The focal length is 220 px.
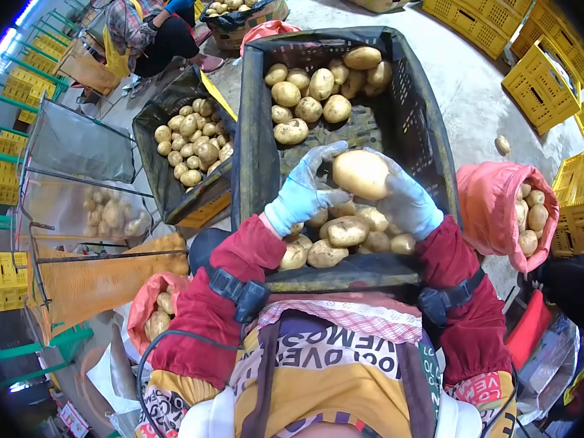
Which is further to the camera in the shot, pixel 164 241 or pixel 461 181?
pixel 164 241

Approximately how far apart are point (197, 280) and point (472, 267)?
430mm

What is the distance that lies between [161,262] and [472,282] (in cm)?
102.7

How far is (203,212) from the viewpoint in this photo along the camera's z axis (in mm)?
834

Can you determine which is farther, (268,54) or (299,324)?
(268,54)

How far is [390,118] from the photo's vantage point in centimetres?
52.3

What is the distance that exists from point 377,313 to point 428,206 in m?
0.171

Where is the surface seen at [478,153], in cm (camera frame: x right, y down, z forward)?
(81.4, -29.2, 69.2)

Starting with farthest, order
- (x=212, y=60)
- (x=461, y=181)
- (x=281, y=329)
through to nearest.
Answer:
(x=212, y=60) → (x=461, y=181) → (x=281, y=329)

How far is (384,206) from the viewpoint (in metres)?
0.344

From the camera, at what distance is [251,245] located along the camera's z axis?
12.51 inches

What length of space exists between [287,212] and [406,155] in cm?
37.4

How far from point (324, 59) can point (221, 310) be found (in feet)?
2.097

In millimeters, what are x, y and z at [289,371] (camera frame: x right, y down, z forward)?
(-3, 171, 209)

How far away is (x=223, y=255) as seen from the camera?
1.062ft

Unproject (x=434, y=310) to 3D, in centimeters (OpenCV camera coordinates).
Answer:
(22.4, 14.2, 27.7)

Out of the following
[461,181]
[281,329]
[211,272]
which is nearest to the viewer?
[281,329]

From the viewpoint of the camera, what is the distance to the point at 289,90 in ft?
1.685

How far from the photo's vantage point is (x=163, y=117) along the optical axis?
882mm

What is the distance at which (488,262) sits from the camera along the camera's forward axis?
25.36 inches

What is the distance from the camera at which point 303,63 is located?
0.529 m

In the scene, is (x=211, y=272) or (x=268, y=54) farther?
(x=268, y=54)

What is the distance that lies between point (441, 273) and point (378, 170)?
18.6cm
